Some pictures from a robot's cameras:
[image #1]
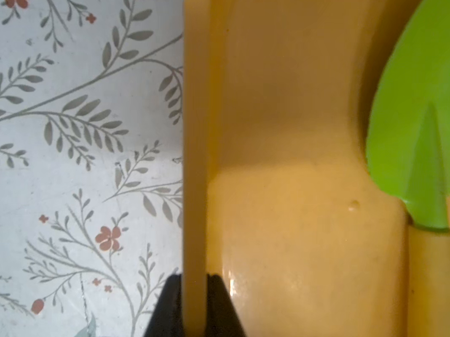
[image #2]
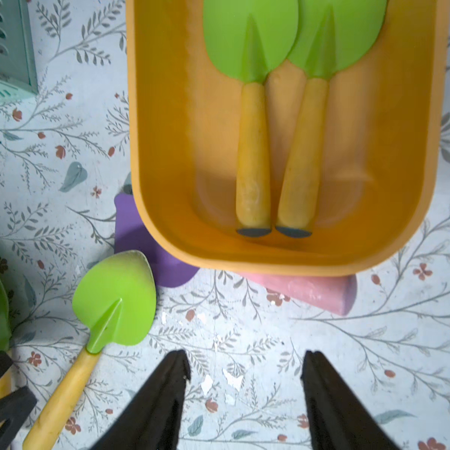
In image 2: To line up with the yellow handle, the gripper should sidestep right.
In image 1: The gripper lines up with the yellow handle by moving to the right.
